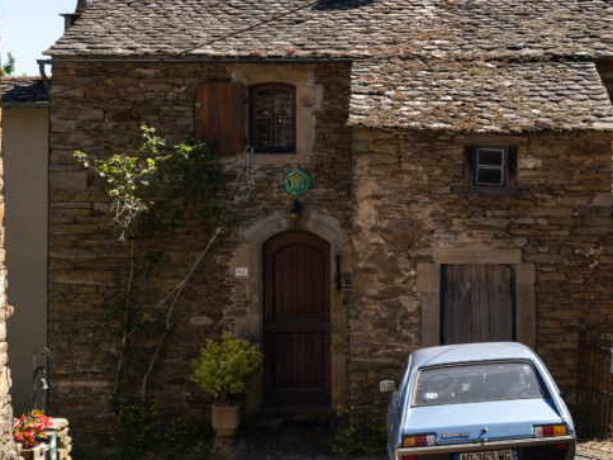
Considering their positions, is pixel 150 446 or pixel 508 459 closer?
pixel 508 459

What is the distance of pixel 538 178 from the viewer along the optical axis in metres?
13.0

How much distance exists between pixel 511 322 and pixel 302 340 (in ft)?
10.8

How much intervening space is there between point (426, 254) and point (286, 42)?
155 inches

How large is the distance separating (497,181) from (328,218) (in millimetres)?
2559

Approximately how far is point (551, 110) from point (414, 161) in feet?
6.32

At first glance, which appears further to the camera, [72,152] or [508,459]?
[72,152]

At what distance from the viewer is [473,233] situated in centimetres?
1309

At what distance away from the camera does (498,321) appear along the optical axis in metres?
13.1

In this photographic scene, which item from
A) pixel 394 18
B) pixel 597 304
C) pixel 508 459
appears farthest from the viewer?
pixel 394 18

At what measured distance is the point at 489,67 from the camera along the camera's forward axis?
46.2 feet

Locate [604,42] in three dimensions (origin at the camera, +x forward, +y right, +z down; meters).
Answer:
(14.28, 4.33, -2.73)

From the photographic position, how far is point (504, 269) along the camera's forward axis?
43.0 ft

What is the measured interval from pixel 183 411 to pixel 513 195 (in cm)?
556

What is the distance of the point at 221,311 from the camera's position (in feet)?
47.7

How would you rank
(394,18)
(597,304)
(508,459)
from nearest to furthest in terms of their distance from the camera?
1. (508,459)
2. (597,304)
3. (394,18)

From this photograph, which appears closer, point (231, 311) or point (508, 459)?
point (508, 459)

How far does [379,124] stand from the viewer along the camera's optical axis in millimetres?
12802

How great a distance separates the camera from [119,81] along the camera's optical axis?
48.2 feet

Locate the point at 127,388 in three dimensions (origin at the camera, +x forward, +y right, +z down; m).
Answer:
(14.51, -2.51, 2.23)

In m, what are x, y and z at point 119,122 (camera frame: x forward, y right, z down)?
(14.69, -2.65, -1.54)

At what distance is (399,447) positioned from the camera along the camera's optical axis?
8.57 meters

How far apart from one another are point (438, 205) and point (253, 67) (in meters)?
3.55
